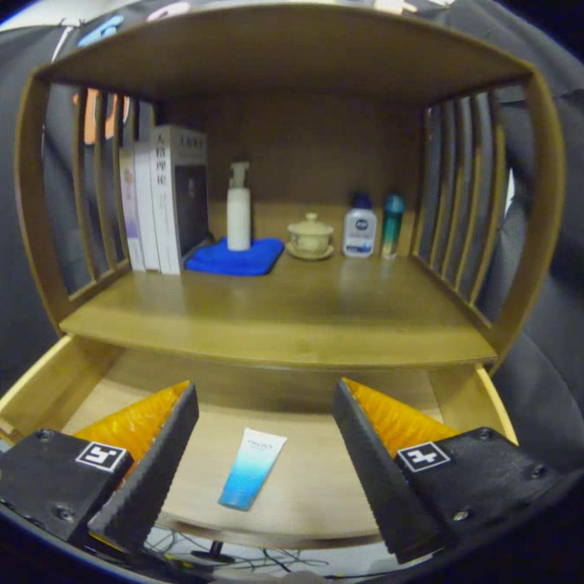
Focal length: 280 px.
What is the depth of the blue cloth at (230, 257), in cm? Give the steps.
Real span ≈ 14.6 cm
Edges: (191, 257), (277, 257)
Apparent span = 277 − 191 = 86 px
Distance from the camera = focal length × real span / apparent span = 280 × 14.6 / 86 = 47.5 cm
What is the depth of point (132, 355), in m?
0.387
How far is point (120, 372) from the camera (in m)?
0.347
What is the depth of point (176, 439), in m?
0.097
